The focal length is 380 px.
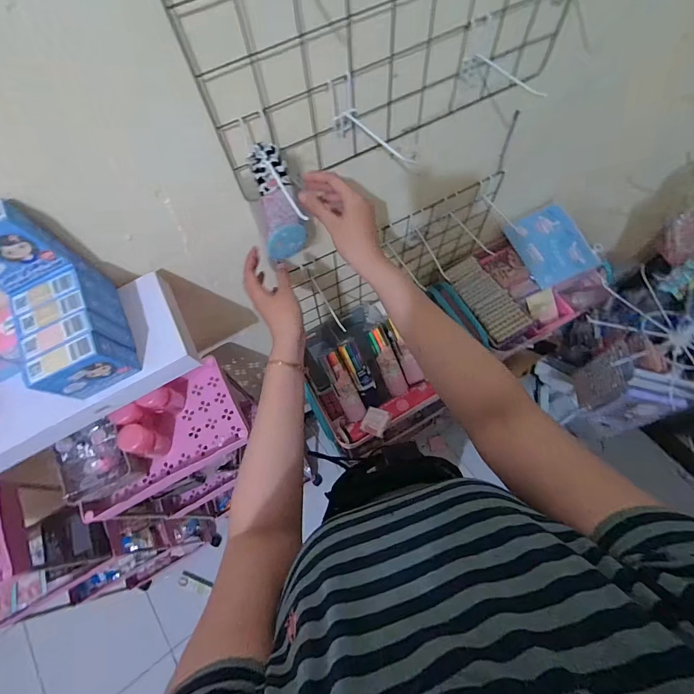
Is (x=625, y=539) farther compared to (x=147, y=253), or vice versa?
(x=147, y=253)

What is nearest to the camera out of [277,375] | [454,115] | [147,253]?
[277,375]

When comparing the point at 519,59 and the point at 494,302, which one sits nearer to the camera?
the point at 519,59

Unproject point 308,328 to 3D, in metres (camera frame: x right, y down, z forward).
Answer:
(-0.097, -0.047, 0.955)

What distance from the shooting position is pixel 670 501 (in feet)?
4.515

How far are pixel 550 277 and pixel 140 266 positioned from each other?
35.25 inches

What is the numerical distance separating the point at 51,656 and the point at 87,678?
139mm

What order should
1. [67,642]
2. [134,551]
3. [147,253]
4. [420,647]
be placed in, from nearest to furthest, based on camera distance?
[420,647] → [147,253] → [134,551] → [67,642]

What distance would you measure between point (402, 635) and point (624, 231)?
1098 millimetres

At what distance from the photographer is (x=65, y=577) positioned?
85.2 cm

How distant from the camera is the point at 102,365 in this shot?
1.460 ft

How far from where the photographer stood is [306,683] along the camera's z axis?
0.681 feet

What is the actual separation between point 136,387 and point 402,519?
0.396 m

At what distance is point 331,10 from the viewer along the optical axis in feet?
1.288

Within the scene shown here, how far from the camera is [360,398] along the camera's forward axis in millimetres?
868

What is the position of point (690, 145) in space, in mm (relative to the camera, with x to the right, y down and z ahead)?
(690, -404, 756)

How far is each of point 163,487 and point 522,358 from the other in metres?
1.294

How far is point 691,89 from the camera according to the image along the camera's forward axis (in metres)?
0.709

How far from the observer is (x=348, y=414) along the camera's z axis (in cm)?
87.4

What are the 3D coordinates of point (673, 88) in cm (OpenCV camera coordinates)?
(63.2, -50.0, 72.9)

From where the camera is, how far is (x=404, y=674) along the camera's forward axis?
21.0cm

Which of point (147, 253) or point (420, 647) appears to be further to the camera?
point (147, 253)

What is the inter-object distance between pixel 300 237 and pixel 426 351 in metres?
0.283
